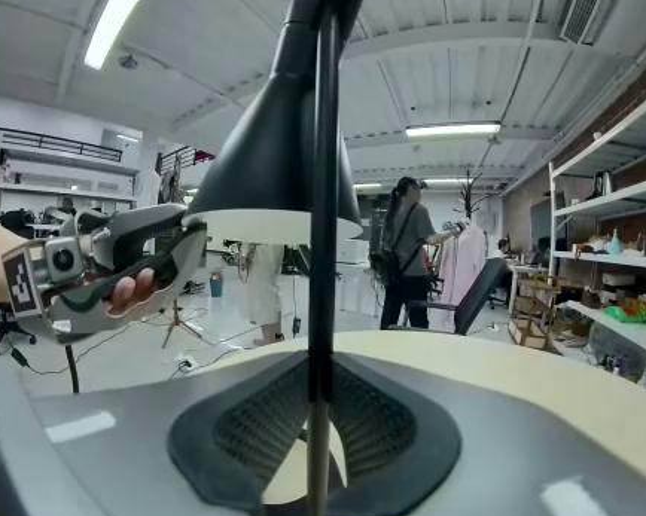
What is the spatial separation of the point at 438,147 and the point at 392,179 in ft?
3.923

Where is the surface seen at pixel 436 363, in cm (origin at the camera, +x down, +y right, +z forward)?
(26.3, 28.0, 49.4)

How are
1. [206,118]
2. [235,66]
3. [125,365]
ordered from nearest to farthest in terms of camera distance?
[125,365] < [235,66] < [206,118]

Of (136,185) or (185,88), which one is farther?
(136,185)

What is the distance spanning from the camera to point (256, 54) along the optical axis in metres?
1.792

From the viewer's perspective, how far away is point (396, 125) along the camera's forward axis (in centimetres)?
326.1

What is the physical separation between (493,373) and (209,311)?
3.085 m

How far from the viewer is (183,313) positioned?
8.610 ft

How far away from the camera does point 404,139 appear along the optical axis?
3511 mm

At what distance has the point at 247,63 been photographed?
192.4cm

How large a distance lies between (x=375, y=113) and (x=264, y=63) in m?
1.785

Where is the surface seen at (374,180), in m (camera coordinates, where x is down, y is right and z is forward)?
(-1.751, 1.171, 4.836)

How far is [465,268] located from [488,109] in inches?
94.47

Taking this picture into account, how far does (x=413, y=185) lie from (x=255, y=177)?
1.877 metres

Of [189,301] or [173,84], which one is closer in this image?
[173,84]

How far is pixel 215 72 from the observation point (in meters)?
2.019

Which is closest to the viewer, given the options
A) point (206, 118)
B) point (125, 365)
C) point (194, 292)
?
point (125, 365)

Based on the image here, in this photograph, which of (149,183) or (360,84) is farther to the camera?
(149,183)

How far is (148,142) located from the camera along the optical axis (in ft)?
9.357

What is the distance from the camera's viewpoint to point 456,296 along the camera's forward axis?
183.8cm

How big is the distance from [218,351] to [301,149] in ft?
7.328

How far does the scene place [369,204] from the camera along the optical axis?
496.9 cm

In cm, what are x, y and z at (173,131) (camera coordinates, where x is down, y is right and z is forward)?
(-216.5, -259.2, 309.4)
